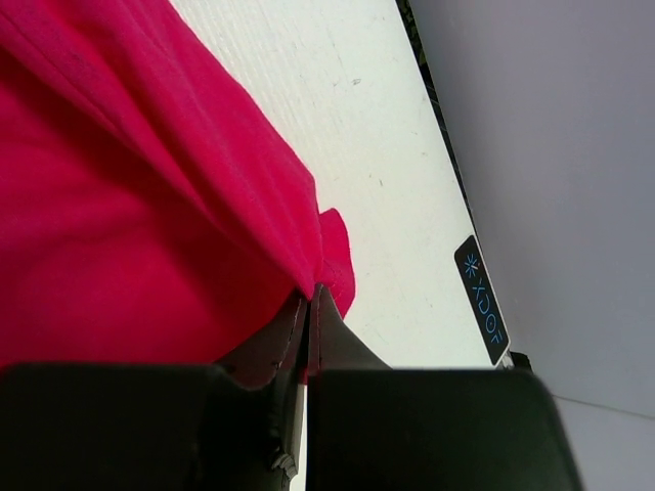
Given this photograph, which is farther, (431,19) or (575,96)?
(431,19)

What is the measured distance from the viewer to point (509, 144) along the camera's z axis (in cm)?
30.3

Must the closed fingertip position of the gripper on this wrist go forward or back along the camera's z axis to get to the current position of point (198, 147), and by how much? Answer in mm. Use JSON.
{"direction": "back", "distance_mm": 19}

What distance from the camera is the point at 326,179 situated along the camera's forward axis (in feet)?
0.747

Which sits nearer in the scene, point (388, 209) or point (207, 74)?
point (207, 74)

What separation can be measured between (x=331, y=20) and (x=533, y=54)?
14.0 centimetres

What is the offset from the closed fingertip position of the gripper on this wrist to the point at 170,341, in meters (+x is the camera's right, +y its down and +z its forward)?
(-0.056, 0.019, 0.008)

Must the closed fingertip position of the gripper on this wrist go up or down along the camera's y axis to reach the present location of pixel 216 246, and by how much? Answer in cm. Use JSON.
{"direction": "up", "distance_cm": 1.9}

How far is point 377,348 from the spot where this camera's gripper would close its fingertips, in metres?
0.114

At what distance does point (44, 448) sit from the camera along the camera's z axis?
0.030 meters

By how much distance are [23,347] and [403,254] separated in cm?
20.7

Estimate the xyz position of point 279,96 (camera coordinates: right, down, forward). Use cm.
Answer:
(-2.5, -8.1, 20.9)

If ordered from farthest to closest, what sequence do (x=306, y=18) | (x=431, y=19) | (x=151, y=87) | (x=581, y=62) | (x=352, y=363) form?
(x=431, y=19)
(x=581, y=62)
(x=306, y=18)
(x=151, y=87)
(x=352, y=363)

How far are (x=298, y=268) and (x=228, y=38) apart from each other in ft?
0.417

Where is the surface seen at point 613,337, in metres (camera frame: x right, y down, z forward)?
(0.222, 0.066, 0.307)

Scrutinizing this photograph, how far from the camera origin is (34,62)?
119mm

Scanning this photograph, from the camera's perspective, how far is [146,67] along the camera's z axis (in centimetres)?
12.5

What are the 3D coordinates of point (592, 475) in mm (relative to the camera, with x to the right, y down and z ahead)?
(199, 168, 298)

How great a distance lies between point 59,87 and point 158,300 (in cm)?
7.8

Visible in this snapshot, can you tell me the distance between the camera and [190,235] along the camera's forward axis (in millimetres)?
157

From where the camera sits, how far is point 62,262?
13.4 cm

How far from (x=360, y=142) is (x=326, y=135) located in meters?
0.027

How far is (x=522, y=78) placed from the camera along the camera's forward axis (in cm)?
27.6

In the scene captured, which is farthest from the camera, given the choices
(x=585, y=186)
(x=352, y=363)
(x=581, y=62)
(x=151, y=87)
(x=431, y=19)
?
(x=431, y=19)

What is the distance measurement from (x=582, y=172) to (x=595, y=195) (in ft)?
0.061

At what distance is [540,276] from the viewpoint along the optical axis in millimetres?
330

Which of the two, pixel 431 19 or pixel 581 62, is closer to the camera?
pixel 581 62
